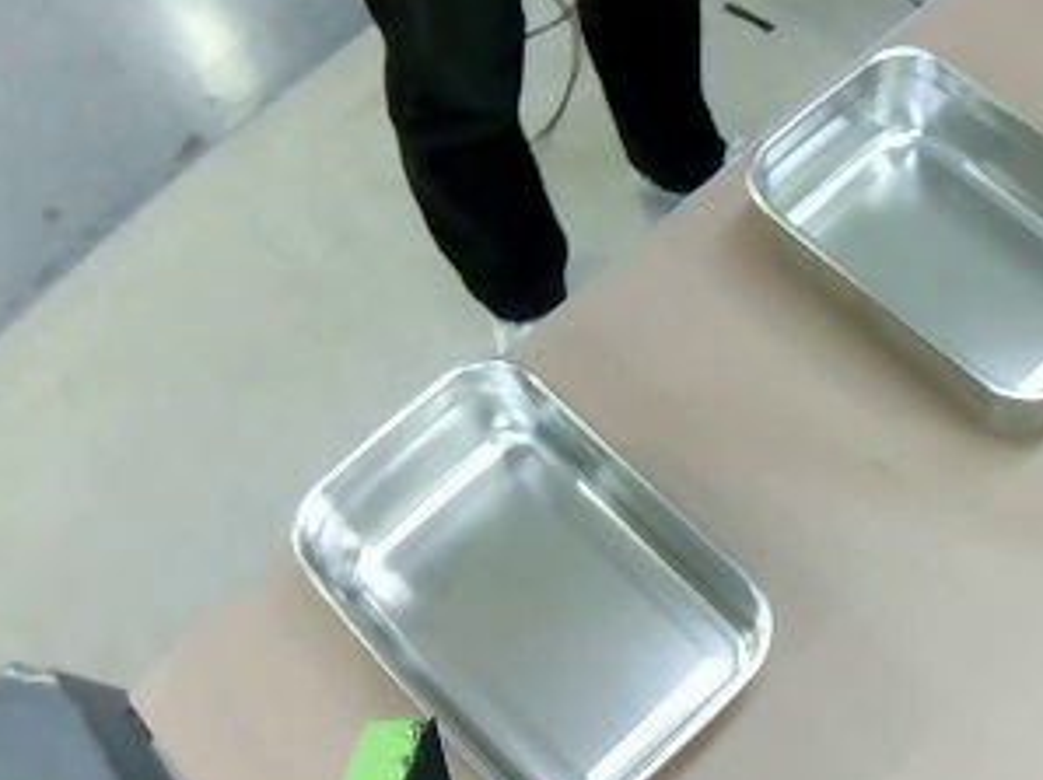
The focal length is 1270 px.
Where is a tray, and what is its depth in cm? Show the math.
Pixel: (540, 599)
Endpoints: (417, 700), (639, 478)
Apparent span = √((639 - 417)² + (700 - 478)²) = 314 px
True span ≈ 12.9 cm
Depth = focal length × true span / apparent span = 1270 × 12.9 / 314 = 52.2 cm
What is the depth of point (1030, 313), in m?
0.587
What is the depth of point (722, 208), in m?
0.631
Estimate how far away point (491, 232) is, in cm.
144.4
